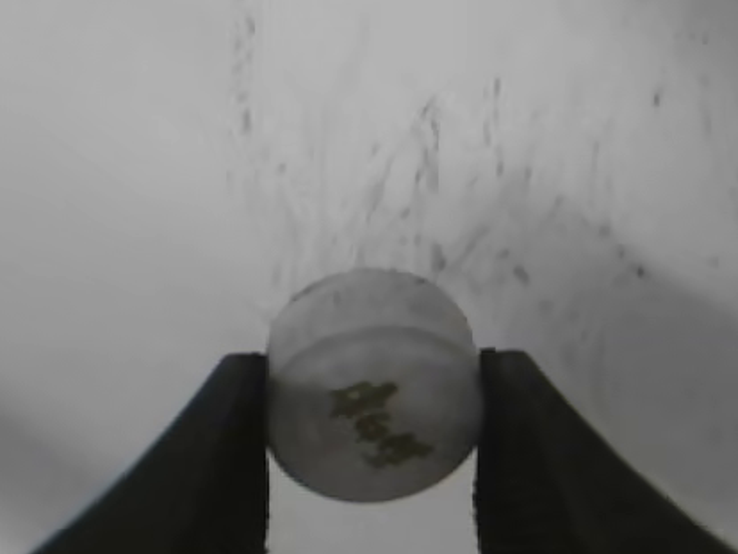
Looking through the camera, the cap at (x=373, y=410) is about 115 mm away.
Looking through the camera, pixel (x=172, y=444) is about 94 mm away.
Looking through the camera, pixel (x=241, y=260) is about 187 mm away.
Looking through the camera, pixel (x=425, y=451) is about 116 mm away.
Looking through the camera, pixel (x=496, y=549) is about 107 mm away.
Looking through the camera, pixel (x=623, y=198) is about 159 mm away.
